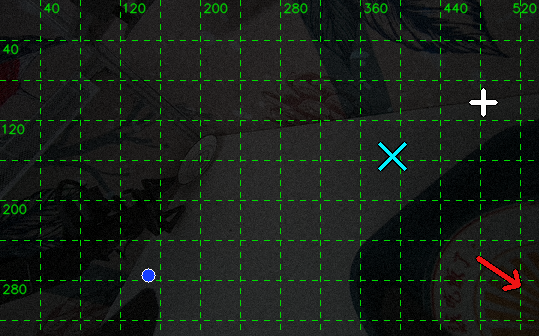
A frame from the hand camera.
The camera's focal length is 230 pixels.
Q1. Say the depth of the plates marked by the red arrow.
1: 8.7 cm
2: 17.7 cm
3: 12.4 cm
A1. 2

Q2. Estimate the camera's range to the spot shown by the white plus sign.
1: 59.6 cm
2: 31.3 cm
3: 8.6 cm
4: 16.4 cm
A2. 2

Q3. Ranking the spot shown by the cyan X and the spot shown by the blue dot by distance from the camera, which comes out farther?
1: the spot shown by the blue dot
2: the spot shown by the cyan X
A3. 1

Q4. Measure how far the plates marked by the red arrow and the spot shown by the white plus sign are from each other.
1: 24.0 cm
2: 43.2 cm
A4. 1

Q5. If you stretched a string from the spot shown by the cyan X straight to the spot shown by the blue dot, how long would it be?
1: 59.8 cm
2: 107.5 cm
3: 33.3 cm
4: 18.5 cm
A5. 1

